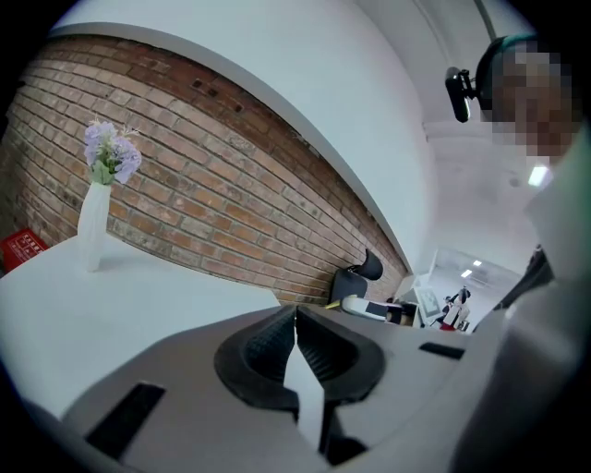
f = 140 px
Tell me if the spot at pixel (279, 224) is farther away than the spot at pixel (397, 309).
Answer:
Yep
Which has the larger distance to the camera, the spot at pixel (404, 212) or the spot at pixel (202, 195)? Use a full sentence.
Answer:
Of the two, the spot at pixel (404, 212) and the spot at pixel (202, 195), the farther is the spot at pixel (404, 212).
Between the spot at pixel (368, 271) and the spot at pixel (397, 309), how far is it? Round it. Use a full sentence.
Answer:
The distance separating the spot at pixel (397, 309) and the spot at pixel (368, 271) is roughly 0.69 metres.
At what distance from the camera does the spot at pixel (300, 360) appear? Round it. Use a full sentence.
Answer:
The photo places the spot at pixel (300, 360) at a depth of 0.34 metres.
